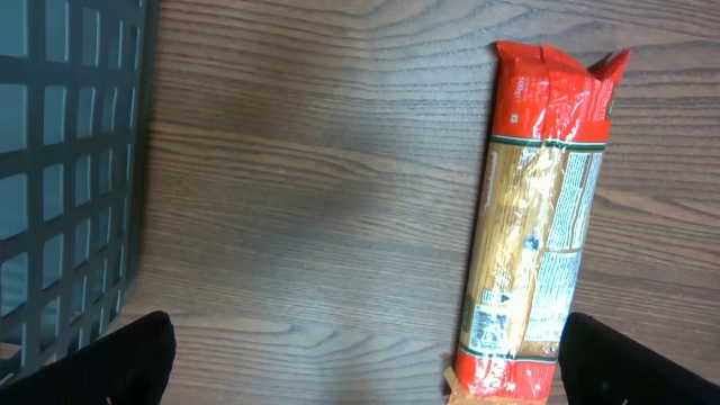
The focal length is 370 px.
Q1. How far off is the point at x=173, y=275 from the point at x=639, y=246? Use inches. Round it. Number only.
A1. 16

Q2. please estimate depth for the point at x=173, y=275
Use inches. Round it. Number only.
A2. 12

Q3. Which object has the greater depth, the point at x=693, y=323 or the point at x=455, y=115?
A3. point at x=693, y=323

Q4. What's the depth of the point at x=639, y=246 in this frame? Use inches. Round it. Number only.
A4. 12

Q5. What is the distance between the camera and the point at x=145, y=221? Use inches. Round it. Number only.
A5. 12

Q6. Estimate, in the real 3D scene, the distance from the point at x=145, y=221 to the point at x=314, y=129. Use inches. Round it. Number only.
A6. 6

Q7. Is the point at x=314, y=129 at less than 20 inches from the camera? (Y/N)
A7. Y

